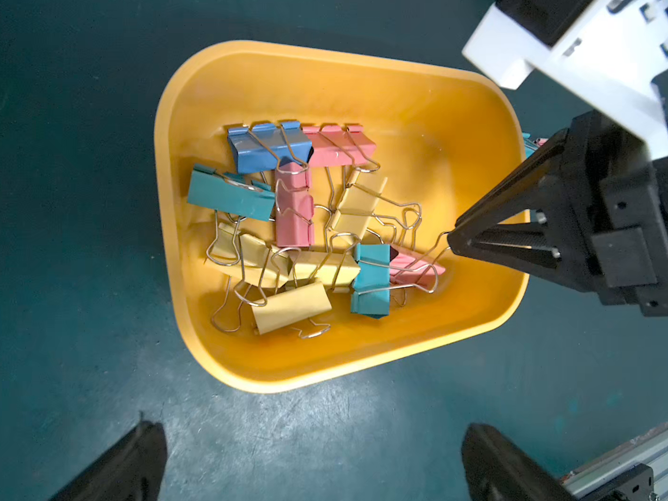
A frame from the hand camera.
Suppose the photo fades out column by column, beginning on the left. Is the teal clip near x=220, y=191 gone before the middle of the picture?
[A] yes
[B] no

A

Pulling the yellow tray near x=438, y=116 to centre it in the picture: is the trailing edge its left or right side?
[A] left
[B] right

B

